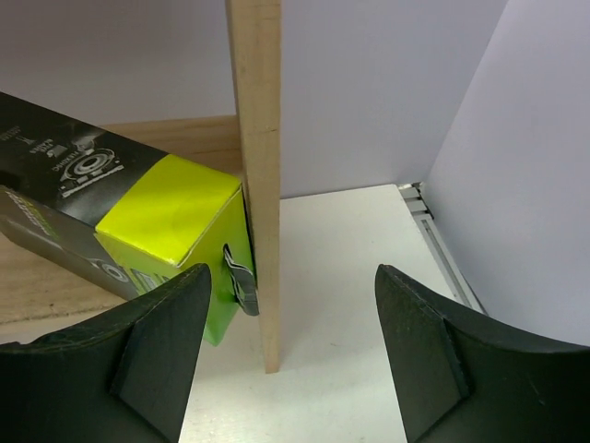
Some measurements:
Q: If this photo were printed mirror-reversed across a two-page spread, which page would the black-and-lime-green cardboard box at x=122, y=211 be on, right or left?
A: Right.
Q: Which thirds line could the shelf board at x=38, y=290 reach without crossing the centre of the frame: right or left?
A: Left.
